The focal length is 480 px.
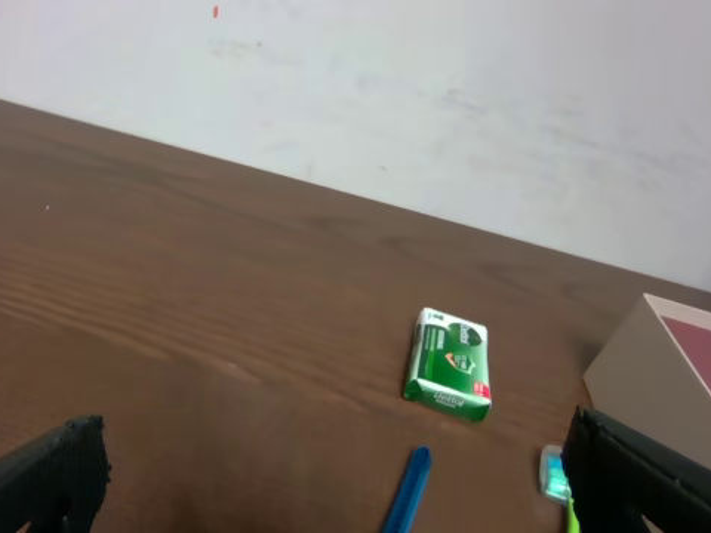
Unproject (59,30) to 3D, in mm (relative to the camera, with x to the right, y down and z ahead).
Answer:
(-347, -278, 540)

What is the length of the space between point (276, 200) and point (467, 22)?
0.279m

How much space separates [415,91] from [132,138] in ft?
1.159

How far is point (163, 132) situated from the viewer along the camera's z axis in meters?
0.597

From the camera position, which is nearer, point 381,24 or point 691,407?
point 691,407

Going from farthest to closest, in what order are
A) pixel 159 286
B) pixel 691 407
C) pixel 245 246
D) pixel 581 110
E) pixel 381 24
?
pixel 581 110 → pixel 381 24 → pixel 245 246 → pixel 159 286 → pixel 691 407

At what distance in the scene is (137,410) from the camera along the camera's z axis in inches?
10.84

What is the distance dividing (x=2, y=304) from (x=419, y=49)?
462mm

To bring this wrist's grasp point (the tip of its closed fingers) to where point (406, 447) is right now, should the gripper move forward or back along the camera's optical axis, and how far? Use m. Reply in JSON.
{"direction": "forward", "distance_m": 0.214}

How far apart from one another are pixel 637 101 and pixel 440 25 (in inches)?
9.20

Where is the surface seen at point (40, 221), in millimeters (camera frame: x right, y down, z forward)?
(-274, -39, 401)

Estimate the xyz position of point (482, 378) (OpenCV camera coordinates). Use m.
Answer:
(0.089, 0.079, 0.344)

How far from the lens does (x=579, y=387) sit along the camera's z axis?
413 millimetres

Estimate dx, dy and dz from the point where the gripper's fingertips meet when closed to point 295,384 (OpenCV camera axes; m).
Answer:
(-0.035, 0.047, 0.233)

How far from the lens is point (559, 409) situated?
0.382 metres

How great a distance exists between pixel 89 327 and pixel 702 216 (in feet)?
2.236

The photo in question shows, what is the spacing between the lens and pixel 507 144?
57.7 centimetres

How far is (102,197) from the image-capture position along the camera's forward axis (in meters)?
0.457

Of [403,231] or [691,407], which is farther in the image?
[403,231]

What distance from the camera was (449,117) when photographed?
1.856 ft

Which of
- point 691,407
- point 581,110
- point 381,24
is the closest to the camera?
point 691,407

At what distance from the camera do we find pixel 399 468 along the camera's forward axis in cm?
29.5

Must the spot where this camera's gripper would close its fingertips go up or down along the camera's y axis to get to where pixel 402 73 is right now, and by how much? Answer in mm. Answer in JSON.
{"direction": "up", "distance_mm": 251}

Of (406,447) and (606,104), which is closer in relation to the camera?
(406,447)

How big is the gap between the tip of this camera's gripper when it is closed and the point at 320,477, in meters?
0.200

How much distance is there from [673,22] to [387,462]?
1.705 ft

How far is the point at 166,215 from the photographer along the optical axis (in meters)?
0.463
